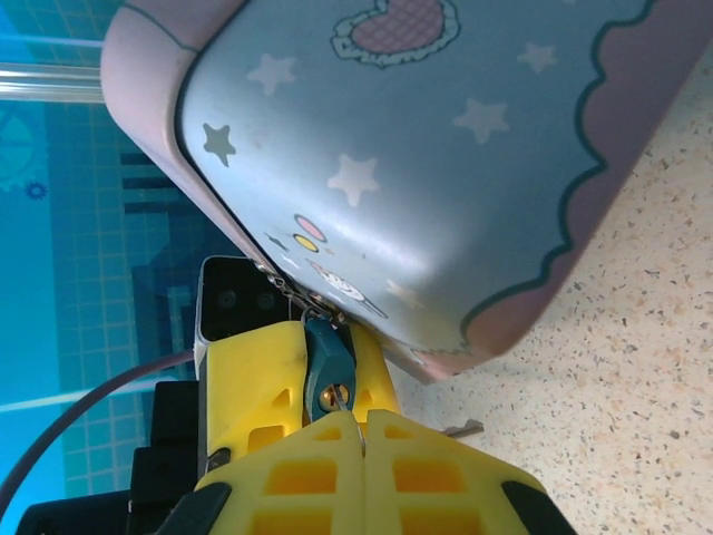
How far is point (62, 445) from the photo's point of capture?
638 mm

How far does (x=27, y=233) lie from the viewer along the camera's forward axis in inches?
26.31

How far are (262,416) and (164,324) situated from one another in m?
0.67

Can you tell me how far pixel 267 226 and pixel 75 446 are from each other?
74.7cm

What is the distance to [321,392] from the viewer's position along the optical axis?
112mm

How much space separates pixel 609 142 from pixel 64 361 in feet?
2.58

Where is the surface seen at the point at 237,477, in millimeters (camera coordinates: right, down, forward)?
(-18, 31, 65)

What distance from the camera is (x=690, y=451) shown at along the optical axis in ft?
0.56

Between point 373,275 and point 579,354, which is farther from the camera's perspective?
point 579,354

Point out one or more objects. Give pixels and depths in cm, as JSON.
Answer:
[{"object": "key", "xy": [342, 401], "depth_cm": 11.5}, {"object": "tin", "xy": [423, 167], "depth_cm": 5.2}, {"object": "padlock", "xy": [329, 359], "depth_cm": 10.9}]

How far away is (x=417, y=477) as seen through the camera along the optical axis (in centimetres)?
7.2

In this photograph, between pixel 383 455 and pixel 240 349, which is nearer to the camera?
pixel 383 455

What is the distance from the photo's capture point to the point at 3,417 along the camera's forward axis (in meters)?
0.62

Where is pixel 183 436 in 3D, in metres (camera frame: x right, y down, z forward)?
(-0.066, 0.062, 0.163)

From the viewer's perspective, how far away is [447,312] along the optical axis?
5.6 centimetres

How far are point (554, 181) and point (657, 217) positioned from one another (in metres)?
0.16

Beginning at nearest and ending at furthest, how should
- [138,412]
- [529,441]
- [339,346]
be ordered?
[339,346], [529,441], [138,412]

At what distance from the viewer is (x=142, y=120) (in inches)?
2.44
